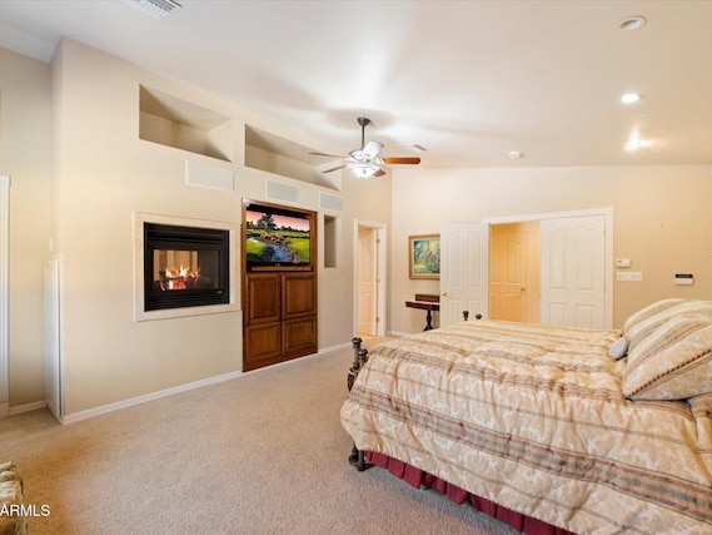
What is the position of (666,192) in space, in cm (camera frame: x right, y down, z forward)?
(388, -94, 435)

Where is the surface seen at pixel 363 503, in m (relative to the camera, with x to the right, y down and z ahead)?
(0.04, 1.29, 1.93)

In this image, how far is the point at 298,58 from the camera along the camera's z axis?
280 centimetres

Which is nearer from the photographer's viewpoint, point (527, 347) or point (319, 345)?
point (527, 347)

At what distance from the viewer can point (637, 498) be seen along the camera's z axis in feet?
4.28

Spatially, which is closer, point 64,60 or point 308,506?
point 308,506

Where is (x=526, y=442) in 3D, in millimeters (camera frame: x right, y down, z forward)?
(767, 788, 1575)

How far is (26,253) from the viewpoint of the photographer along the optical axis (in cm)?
323

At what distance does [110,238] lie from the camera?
10.5 feet

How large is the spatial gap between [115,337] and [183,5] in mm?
2721

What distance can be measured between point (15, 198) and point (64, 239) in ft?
2.37

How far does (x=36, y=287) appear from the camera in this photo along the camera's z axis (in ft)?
10.8

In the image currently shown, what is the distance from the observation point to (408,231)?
21.2 feet

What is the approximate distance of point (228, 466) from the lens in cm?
229

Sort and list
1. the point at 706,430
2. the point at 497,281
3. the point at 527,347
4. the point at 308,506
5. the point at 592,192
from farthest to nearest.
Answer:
the point at 497,281 > the point at 592,192 > the point at 527,347 > the point at 308,506 > the point at 706,430

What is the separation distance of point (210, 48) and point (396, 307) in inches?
194

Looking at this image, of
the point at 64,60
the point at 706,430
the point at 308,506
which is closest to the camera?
the point at 706,430

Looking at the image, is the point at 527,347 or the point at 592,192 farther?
the point at 592,192

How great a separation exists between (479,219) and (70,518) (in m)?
5.58

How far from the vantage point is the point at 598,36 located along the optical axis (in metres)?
2.12

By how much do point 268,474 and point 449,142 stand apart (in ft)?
13.0

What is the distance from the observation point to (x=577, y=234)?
4897 millimetres

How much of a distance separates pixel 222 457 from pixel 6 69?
12.3ft
